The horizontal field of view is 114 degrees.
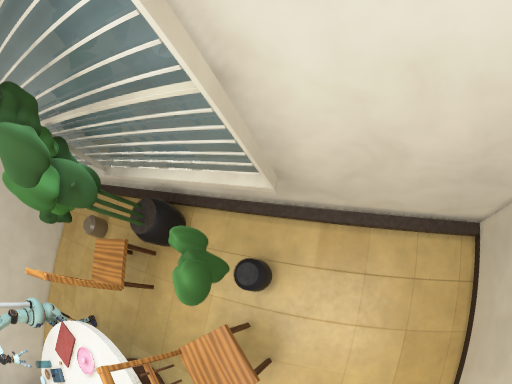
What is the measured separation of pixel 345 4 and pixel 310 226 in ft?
5.960

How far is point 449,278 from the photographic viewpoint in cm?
157.3

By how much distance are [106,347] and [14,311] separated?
4.306ft

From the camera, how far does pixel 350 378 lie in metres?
1.552

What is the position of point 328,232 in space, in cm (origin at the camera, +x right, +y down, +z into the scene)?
(60.2, 33.6, 205.7)

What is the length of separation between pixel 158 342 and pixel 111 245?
107.8 centimetres

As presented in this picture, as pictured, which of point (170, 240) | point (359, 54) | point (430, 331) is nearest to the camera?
point (359, 54)

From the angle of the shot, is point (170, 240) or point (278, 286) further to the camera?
point (278, 286)

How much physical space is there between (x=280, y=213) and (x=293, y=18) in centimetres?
171.4

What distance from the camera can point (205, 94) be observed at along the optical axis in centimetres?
73.1

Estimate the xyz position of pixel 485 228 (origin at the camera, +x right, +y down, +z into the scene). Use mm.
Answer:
(1805, 287, 1435)

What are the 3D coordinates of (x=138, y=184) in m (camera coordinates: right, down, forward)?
(-1.329, -0.085, 2.698)

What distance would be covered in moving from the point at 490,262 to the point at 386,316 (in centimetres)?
92.1

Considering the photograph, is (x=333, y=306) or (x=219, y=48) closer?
(x=219, y=48)

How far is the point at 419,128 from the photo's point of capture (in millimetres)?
857

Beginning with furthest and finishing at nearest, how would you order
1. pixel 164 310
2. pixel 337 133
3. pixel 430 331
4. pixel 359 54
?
pixel 164 310 > pixel 430 331 > pixel 337 133 > pixel 359 54

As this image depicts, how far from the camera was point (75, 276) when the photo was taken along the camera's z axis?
2825 millimetres

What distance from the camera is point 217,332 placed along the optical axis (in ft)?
5.065

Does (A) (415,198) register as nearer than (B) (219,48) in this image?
No

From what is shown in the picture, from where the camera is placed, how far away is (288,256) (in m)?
2.092

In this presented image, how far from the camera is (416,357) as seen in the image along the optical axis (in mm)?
1439

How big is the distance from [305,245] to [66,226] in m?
3.582

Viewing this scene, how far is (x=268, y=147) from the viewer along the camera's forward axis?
1.316 meters
